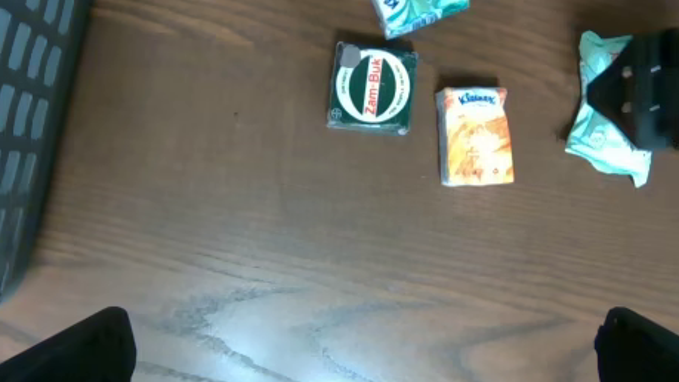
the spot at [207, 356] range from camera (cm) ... 37.2
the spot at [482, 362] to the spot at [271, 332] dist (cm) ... 16.8
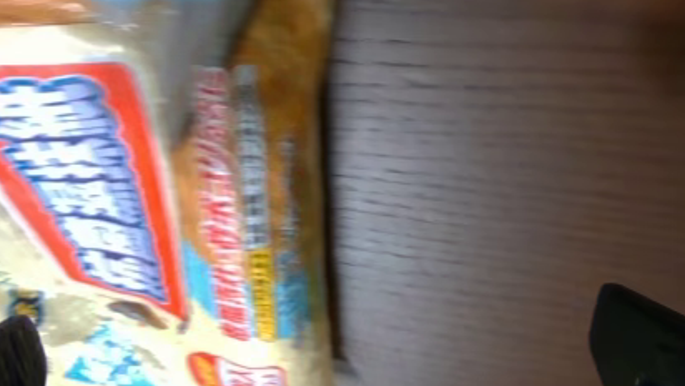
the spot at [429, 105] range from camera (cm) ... 13.7
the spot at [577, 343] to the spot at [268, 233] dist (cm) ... 11.1
